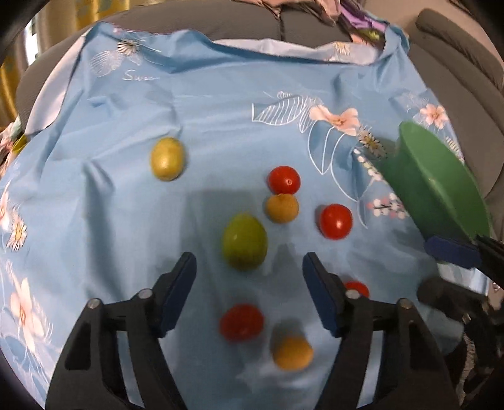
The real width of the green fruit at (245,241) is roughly 32 mm.
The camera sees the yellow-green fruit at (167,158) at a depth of 158 mm.
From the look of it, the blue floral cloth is 147 mm from the camera.
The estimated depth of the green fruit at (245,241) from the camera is 126 mm.
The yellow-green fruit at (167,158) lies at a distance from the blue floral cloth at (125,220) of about 69 mm.
